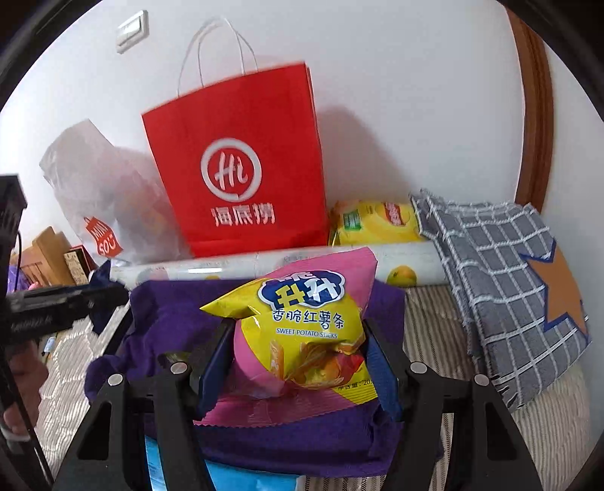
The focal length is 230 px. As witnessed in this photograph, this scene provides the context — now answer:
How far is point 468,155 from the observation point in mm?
318

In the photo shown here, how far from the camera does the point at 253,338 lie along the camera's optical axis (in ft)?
0.285

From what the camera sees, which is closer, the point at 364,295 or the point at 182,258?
the point at 364,295

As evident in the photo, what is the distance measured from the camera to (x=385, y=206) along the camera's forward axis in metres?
0.354

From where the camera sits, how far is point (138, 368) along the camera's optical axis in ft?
0.718

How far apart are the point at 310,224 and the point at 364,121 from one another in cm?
20.7

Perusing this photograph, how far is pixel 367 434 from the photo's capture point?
0.475ft

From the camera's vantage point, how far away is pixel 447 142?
0.314 metres

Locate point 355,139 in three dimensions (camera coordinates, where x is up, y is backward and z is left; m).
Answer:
(0.207, -0.343, -0.096)

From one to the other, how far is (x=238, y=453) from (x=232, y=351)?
142mm

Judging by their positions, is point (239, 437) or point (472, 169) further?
point (472, 169)

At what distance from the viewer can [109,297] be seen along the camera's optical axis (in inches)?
5.38

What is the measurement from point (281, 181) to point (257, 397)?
235 mm

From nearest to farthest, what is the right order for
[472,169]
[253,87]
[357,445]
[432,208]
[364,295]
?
[364,295], [357,445], [253,87], [432,208], [472,169]

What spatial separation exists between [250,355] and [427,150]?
42.3 cm

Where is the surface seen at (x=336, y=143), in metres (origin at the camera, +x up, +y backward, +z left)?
(0.201, -0.352, -0.065)

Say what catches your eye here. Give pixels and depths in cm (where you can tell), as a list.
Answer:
- grey checked towel (502, 272)
- red paper bag (242, 166): 26.0 cm
- yellow chip bag (374, 223): 32.7 cm

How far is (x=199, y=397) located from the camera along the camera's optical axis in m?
0.063
